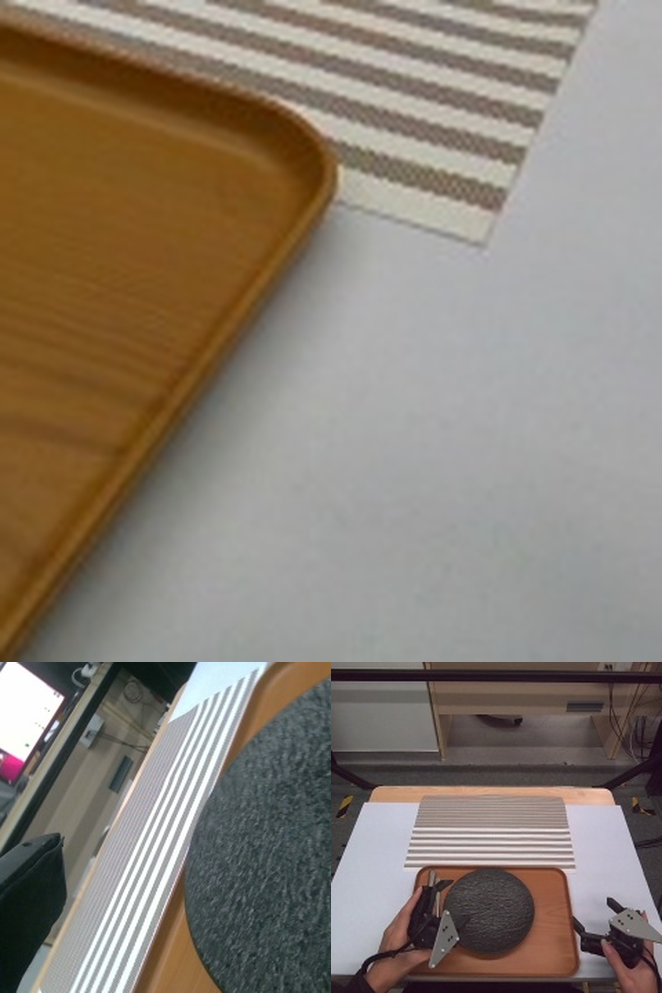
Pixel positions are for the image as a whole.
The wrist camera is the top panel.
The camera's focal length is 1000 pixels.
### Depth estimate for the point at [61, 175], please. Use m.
0.225 meters

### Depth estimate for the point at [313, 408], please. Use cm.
18.8 centimeters

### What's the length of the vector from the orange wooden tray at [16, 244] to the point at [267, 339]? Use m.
0.058 meters

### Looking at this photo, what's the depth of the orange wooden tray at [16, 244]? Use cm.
20.3 centimeters

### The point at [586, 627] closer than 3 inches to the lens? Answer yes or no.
no

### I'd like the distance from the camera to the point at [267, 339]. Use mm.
199 millimeters

